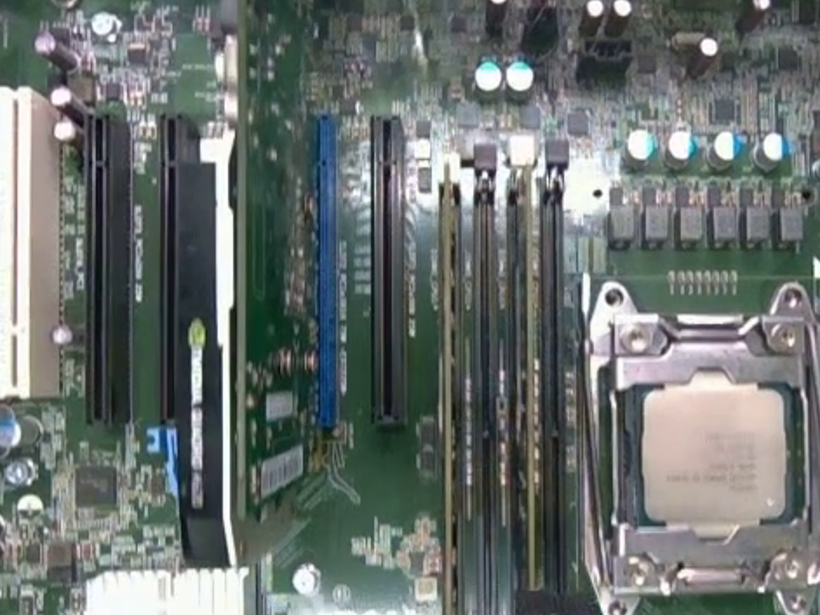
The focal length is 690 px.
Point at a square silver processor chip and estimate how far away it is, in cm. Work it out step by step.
Position in the image: (712, 434)
Edge pixels: (713, 375), (713, 535)
Apparent size = 535 - 375 = 160 px
Real size ≈ 4.8 cm
Depth = focal length * real size / apparent size = 690 * 4.8 / 160 = 20.7 cm
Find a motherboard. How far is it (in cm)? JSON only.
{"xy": [535, 269], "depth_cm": 20.9}
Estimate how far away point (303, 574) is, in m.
0.203
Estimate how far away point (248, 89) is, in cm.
13.8
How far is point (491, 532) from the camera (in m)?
0.206
